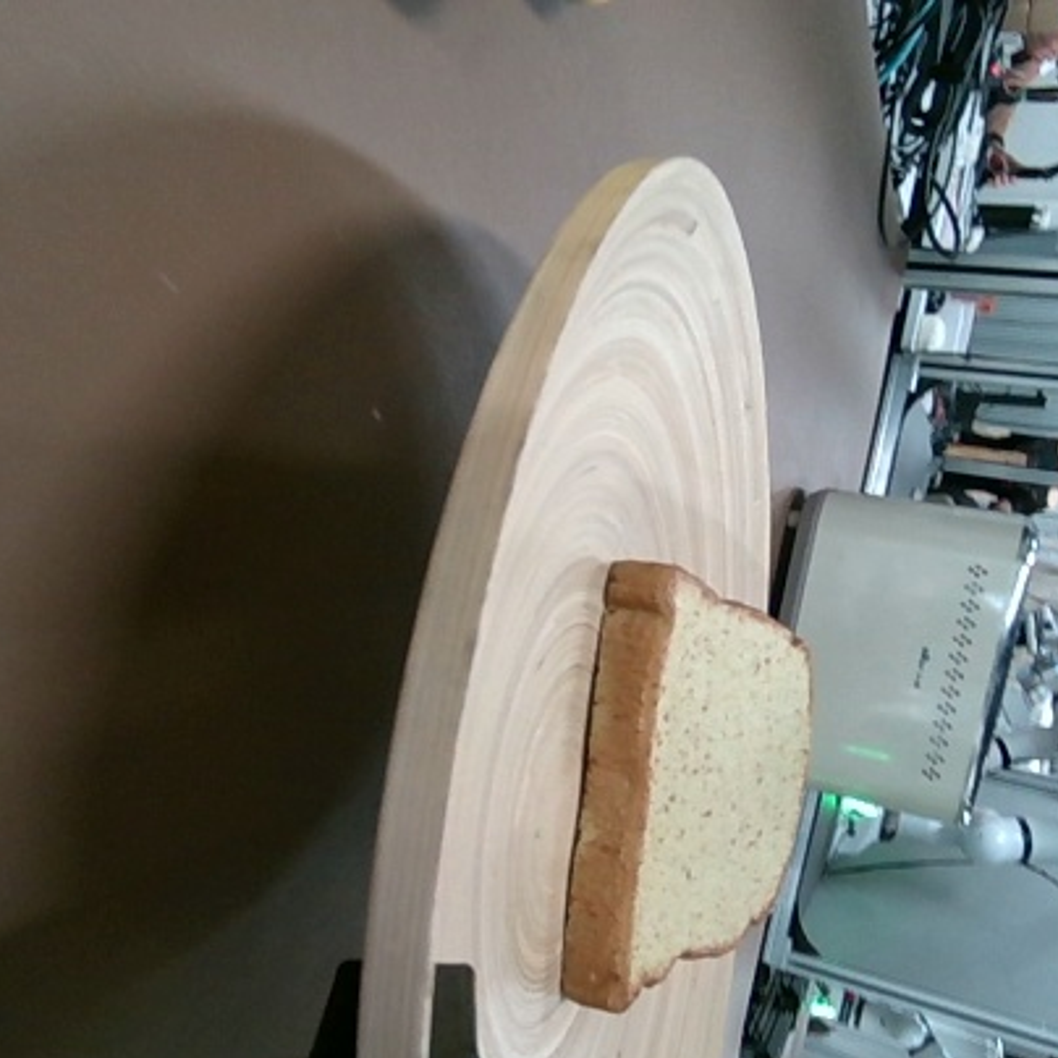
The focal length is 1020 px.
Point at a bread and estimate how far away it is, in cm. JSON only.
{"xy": [697, 760], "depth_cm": 26.1}
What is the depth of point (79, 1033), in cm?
17.8
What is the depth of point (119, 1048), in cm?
18.8
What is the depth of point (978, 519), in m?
0.747
